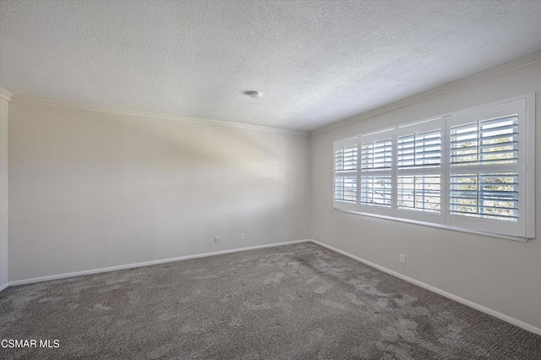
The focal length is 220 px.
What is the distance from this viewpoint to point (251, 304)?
8.04 ft

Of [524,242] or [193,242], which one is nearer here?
[524,242]

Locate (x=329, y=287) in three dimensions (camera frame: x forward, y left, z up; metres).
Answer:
(2.83, -0.75, -1.38)

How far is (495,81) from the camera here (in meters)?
2.25

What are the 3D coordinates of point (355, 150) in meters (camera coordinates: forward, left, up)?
(3.91, -1.51, 0.52)

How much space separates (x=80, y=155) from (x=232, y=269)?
282cm

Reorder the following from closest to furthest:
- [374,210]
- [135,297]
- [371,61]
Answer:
[371,61] < [135,297] < [374,210]

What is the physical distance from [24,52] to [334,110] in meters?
3.57

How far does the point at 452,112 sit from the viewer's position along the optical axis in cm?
256

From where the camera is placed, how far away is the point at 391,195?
327 centimetres

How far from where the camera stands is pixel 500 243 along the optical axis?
7.19 feet

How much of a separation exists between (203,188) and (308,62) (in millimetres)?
2833

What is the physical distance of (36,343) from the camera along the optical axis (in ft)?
6.14

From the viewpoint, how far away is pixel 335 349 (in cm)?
179

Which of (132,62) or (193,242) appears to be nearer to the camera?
(132,62)

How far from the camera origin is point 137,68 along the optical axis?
2221mm

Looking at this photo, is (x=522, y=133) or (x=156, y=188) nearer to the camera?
(x=522, y=133)

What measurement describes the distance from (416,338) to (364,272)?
1.38m

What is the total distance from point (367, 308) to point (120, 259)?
11.7 feet

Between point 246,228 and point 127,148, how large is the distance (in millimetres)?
2494

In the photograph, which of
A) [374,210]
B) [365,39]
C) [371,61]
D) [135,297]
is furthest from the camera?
[374,210]

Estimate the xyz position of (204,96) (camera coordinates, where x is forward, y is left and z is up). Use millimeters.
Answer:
(2963, 882, 1121)

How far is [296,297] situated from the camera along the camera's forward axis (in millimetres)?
2594
